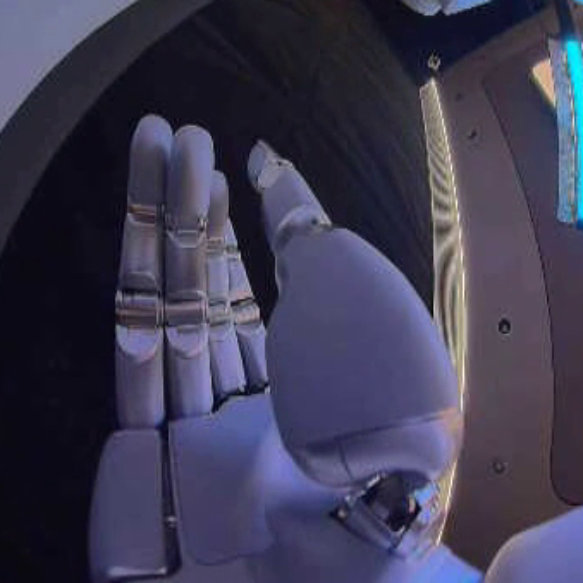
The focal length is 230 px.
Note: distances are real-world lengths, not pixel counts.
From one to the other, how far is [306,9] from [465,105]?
1731 millimetres

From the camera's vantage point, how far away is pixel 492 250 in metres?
1.20

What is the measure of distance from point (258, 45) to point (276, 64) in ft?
0.34

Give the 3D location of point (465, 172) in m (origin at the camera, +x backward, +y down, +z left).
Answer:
(-1.504, -0.742, -1.455)

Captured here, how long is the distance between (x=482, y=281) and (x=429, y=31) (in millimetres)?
2361

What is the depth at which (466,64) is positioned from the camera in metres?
1.61

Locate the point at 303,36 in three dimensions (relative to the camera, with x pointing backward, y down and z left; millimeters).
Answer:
(-939, -1090, -73)

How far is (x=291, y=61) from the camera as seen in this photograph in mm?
862

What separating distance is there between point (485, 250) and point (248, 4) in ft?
6.04

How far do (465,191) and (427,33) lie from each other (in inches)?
68.28

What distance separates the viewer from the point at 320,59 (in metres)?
0.99

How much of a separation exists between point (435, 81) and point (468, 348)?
2532mm

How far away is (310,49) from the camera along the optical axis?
0.96 meters

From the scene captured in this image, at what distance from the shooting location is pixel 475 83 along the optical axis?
4.917 feet

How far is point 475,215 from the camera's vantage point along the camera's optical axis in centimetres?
136.5

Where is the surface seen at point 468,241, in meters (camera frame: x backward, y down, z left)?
(-1.377, -0.251, -1.281)

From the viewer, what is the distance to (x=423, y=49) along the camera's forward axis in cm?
185.7

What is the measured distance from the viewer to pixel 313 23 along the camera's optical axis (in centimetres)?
101.6
